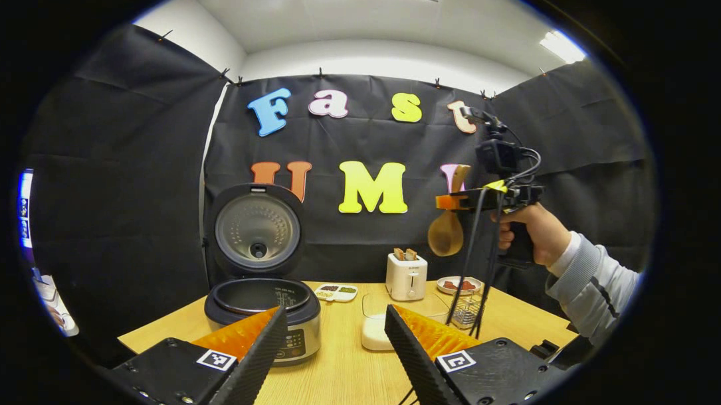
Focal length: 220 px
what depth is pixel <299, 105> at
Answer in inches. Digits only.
41.5

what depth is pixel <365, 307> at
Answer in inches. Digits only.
23.7

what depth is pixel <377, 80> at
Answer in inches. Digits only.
43.2

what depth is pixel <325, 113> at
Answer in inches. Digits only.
41.9

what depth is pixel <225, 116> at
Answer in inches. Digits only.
38.4

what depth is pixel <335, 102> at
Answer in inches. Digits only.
42.4

